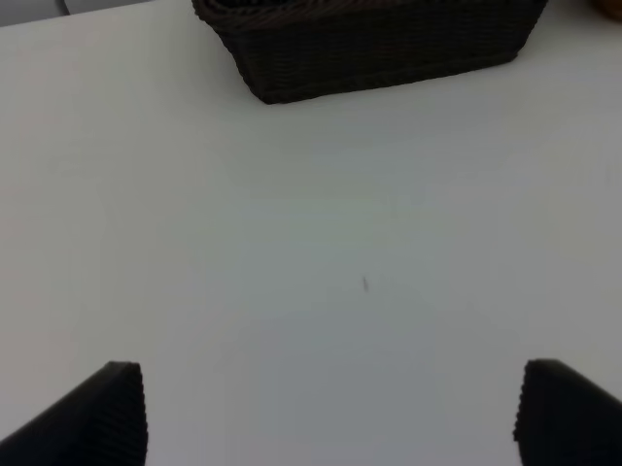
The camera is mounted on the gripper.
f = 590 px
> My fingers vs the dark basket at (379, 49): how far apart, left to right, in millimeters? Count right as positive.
+48
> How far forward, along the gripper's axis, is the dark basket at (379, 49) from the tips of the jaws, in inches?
15.4
